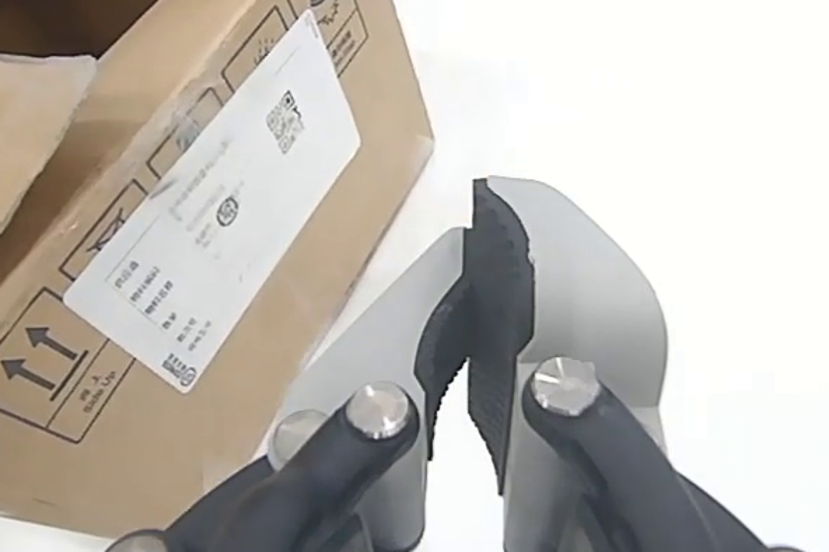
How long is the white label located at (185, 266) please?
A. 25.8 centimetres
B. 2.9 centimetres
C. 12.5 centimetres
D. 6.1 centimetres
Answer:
C.
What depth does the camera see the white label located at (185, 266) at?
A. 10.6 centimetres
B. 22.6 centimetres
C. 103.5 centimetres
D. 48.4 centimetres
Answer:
B.
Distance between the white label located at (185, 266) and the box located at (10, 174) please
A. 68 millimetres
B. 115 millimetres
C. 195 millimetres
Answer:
A.
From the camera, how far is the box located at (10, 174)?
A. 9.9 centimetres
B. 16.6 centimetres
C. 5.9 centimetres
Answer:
B.
